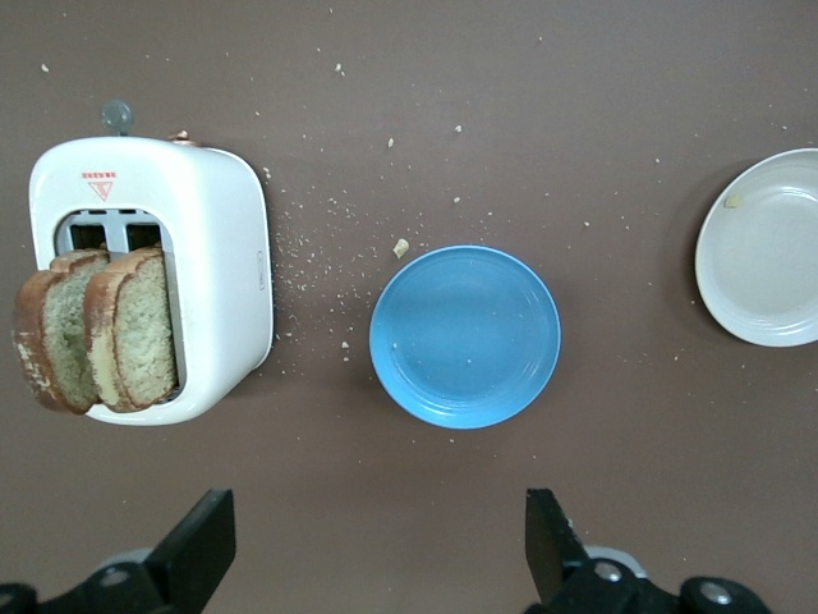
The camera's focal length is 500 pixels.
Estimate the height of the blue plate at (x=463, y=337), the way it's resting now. 0.020 m
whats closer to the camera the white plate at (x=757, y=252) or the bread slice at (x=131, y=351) the bread slice
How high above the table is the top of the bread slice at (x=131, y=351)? 0.231 m
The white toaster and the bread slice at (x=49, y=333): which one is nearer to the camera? the bread slice
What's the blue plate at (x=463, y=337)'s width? 0.198 m
